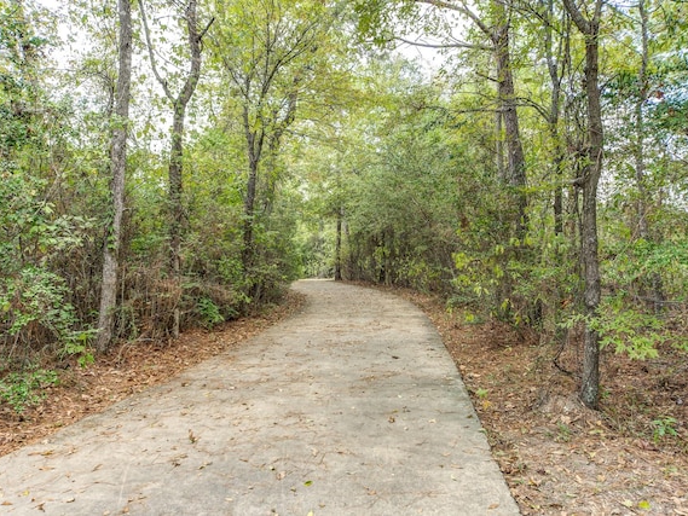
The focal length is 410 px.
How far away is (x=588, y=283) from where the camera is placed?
3.59 meters

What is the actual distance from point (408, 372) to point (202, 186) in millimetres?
4845

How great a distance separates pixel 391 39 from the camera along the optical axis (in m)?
6.62

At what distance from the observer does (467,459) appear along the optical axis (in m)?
3.10

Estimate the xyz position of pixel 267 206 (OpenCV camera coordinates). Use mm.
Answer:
(-2071, -1414, 11253)

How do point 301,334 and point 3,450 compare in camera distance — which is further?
point 301,334

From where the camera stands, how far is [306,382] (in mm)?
5075

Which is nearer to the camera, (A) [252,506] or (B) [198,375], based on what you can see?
(A) [252,506]

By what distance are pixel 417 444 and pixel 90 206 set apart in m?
5.34

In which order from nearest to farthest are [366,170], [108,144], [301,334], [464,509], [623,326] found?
[464,509] → [623,326] → [108,144] → [301,334] → [366,170]

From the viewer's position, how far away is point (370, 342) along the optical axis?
7328mm

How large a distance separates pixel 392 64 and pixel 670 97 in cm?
1217

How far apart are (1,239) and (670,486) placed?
20.1ft

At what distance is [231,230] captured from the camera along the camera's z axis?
8.14 meters

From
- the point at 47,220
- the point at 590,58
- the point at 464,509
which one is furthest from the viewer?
the point at 47,220

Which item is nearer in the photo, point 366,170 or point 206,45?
point 206,45

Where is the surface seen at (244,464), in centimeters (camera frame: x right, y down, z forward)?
(-74, 154, 308)

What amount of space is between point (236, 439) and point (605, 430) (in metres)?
3.08

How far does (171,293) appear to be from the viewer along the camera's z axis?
6606 mm

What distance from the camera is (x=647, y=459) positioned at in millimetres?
2981

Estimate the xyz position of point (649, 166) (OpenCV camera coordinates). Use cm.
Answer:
(255, -77, 345)

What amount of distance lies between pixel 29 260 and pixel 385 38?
19.2ft

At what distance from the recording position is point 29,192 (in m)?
4.27
